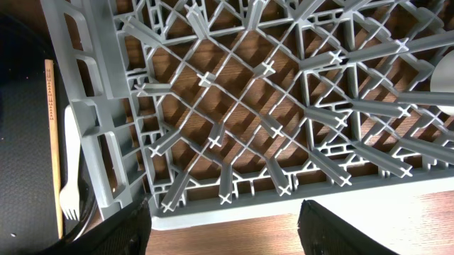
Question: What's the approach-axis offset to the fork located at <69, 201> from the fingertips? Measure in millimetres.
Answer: 164 millimetres

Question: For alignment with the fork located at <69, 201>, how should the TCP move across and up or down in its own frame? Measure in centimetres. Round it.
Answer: 21 centimetres left; 15 centimetres down

